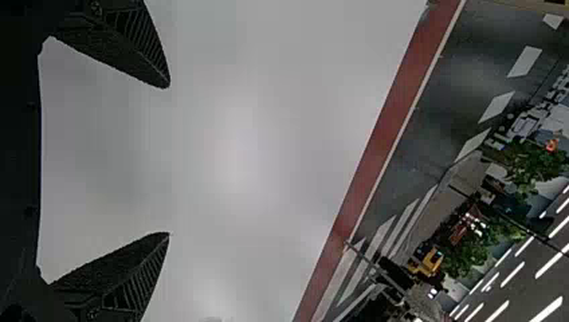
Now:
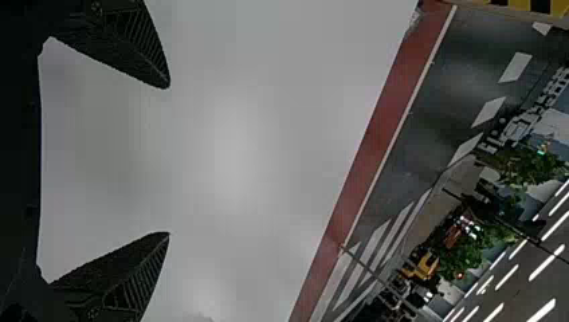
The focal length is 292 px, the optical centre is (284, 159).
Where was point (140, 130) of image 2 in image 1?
[140, 113]
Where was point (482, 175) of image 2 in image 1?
[488, 171]
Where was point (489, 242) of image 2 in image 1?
[494, 239]
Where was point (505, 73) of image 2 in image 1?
[514, 67]
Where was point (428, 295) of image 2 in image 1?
[433, 292]
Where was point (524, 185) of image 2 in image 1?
[531, 182]
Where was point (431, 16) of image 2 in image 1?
[441, 6]
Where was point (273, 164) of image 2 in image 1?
[281, 154]
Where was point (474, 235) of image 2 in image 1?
[479, 232]
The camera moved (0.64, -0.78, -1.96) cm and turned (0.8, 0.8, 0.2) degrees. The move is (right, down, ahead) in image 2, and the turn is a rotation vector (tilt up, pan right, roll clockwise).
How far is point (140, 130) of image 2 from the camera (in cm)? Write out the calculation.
In image 1: (140, 113)
Lens distortion: small
With the camera's turn undone = (140, 113) rotated by (-0.8, -0.8, -0.2) degrees = (135, 117)
Disparity in y = 117 - 130 = -13 px
Pixels from centre = 117 - 159 = -42 px
Depth = (focal length × move down - pixels from centre × move ahead) / disparity = (292 × (-0.78) - (-42) × (-1.96)) / (-13) = (-227.76 - 82.32) / (-13) = -310.08 / (-13) = 23.9 cm
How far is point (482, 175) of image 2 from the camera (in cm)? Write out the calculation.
In image 1: (488, 171)
Lens distortion: small
With the camera's turn undone = (488, 171) rotated by (-0.8, -0.8, -0.2) degrees = (482, 174)
Disparity in y = 174 - 175 = -1 px, too small to triangulate
Depth by eye ≈ 857.6 cm
